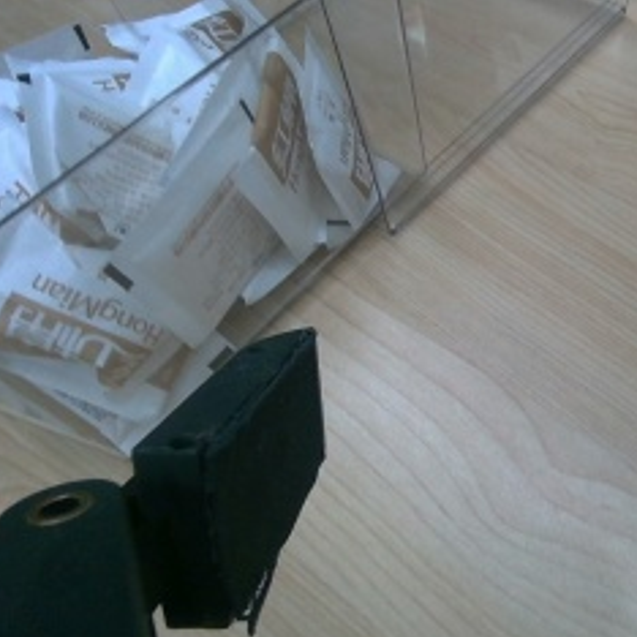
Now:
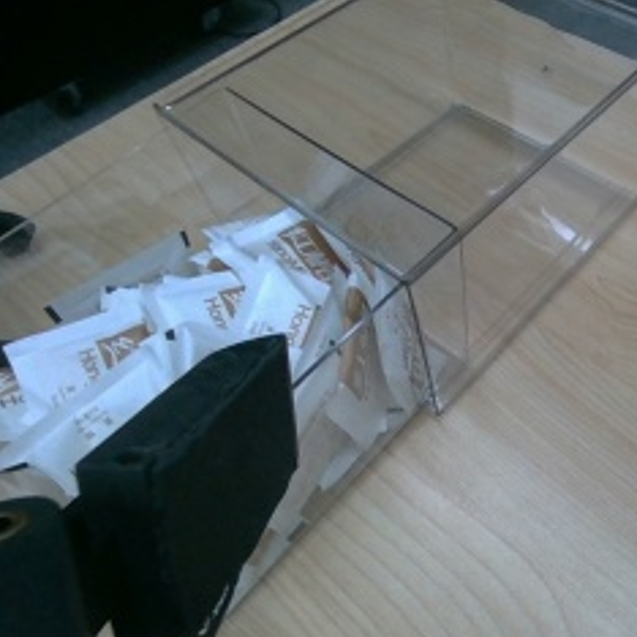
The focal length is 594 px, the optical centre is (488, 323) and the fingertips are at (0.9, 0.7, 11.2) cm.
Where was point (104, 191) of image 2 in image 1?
out of view
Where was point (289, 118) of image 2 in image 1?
out of view
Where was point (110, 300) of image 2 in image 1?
out of view
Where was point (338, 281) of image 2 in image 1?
[255, 46]
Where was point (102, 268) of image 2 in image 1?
out of view
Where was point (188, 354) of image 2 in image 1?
[57, 120]
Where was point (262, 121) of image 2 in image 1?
out of view
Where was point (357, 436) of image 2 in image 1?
[289, 240]
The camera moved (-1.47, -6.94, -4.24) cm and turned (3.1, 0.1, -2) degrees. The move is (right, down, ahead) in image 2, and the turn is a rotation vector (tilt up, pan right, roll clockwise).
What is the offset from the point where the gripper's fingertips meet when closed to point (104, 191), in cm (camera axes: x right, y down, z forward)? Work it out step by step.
Match in image 1: out of view, so can't triangulate
Depth by eye ≈ 25.6 cm
Right of the camera ≈ -16.7 cm
Down from the camera ≈ -5.7 cm
From the fingertips = (right, down, depth) − fingertips = (-16.7, -5.7, 25.6) − (0.9, 0.7, 11.2) = (-17.6, -6.4, 14.4) cm
Would closing now pinch that exact spot? no
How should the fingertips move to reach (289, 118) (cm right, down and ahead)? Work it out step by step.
Match in image 1: out of view, so can't triangulate
Depth by eye ≈ 31.6 cm
Right of the camera = (x − centre x) × depth ÷ focal length = (289 − 488) × 31.6 ÷ 594 = -10.6 cm
Down from the camera = (y − centre y) × depth ÷ focal length = (118 − 323) × 31.6 ÷ 594 = -10.9 cm
From the fingertips = (right, down, depth) − fingertips = (-10.6, -10.9, 31.6) − (0.9, 0.7, 11.2) = (-11.5, -11.6, 20.4) cm
Would closing now pinch that exact spot? no
